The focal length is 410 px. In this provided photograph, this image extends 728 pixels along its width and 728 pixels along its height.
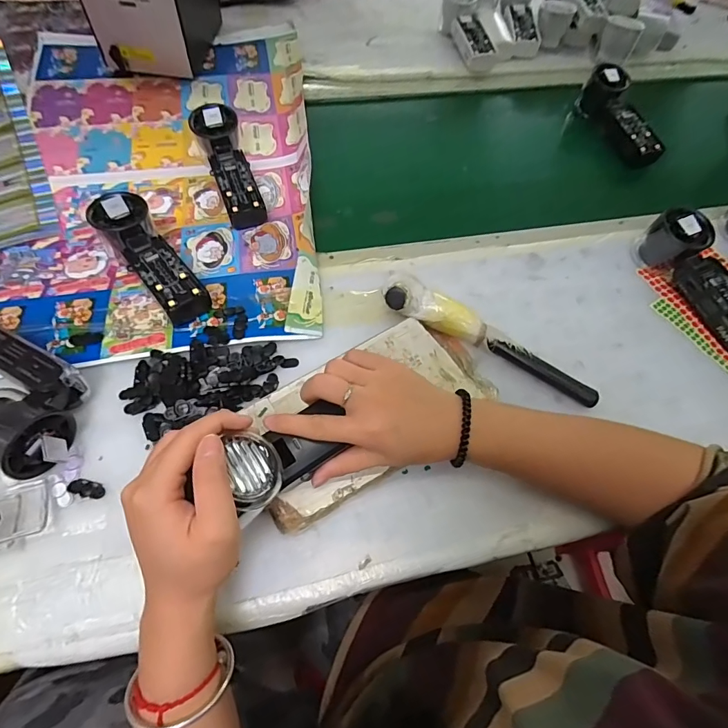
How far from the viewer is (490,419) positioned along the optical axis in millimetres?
327

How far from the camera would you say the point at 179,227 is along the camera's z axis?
49.3 cm

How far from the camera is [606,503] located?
0.305m

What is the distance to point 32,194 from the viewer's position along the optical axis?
50.7cm

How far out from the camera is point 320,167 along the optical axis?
2.290ft

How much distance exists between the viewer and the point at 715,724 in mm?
170

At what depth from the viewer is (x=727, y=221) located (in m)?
0.522

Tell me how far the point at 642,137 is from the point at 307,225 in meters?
0.511

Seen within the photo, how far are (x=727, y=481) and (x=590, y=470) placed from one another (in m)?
0.079

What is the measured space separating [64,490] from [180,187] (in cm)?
38.2

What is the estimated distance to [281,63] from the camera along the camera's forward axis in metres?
0.648

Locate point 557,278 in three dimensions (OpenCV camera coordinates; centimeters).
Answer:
(22.2, -9.8, 47.0)

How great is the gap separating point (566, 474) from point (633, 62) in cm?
81.8

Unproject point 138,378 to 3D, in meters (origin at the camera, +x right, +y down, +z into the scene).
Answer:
(-0.210, 0.013, 0.381)

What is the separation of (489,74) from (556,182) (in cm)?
21.3

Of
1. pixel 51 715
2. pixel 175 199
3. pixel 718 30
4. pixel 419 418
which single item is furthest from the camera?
pixel 718 30

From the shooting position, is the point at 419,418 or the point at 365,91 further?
the point at 365,91

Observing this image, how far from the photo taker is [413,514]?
1.122 ft

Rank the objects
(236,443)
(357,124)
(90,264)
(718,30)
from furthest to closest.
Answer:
(718,30)
(357,124)
(90,264)
(236,443)

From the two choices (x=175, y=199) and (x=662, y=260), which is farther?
(x=175, y=199)

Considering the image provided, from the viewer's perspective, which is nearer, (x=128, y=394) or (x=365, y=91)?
(x=128, y=394)

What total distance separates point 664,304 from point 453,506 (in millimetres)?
342

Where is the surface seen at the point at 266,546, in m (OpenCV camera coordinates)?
(-0.076, 0.143, 0.320)
